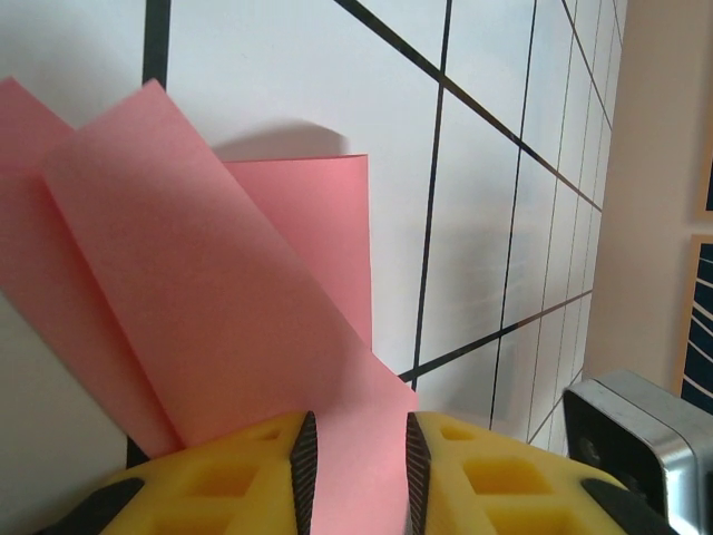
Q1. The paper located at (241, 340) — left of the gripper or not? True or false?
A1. true

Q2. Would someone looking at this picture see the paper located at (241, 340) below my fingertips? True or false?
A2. false

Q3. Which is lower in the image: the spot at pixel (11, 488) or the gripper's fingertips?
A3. the spot at pixel (11, 488)

